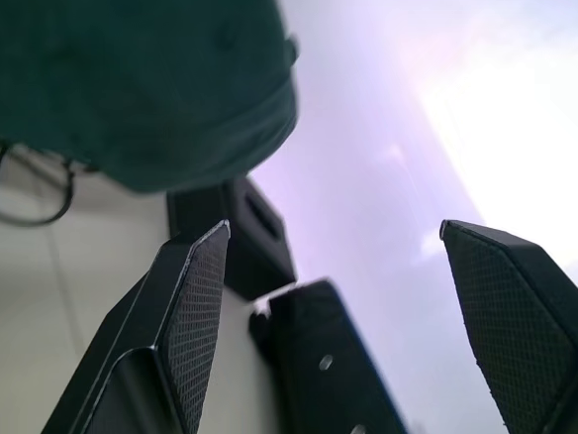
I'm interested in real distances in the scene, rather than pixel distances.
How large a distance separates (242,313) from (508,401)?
532 millimetres

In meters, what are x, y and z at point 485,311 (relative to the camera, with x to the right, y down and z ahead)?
(0.041, 0.020, 0.082)

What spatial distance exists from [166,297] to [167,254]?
0.013 meters

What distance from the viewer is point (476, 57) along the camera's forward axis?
27.98 inches

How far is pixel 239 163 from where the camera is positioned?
0.263 meters

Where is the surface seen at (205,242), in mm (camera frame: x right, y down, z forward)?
(-18, 5, 83)

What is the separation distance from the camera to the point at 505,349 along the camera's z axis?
0.246 feet

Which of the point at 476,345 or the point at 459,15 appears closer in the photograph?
the point at 476,345

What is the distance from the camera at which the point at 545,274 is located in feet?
0.226

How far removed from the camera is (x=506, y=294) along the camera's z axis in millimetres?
74

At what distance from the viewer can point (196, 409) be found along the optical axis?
7.4 cm

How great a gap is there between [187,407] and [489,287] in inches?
2.47

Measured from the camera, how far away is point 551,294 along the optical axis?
6.5cm

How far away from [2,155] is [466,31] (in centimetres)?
75.5

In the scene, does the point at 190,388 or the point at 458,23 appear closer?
the point at 190,388

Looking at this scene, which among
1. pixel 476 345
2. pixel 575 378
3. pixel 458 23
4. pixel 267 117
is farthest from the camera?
pixel 458 23

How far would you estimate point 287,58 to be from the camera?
21.1cm

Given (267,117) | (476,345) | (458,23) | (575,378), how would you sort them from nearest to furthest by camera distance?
(575,378)
(476,345)
(267,117)
(458,23)

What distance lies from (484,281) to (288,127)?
19.7cm

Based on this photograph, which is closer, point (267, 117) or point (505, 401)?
point (505, 401)

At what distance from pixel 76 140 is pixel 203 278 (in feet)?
0.533

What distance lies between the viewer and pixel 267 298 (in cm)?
59.1

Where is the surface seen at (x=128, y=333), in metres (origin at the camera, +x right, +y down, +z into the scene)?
(-0.025, 0.018, 0.060)
